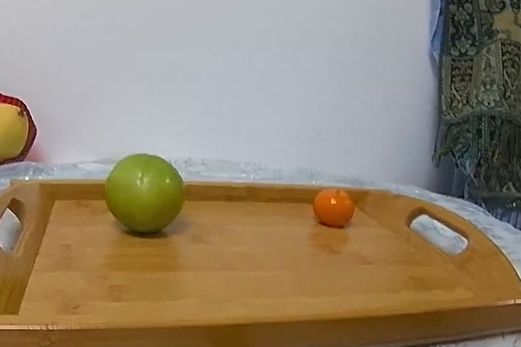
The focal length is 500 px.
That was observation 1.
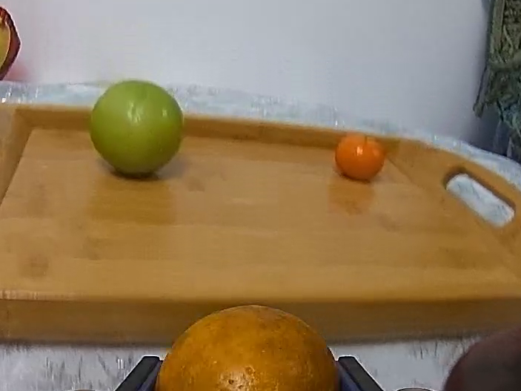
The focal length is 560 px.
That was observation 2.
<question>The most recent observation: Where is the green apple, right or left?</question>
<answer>left</answer>
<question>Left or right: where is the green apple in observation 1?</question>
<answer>left</answer>
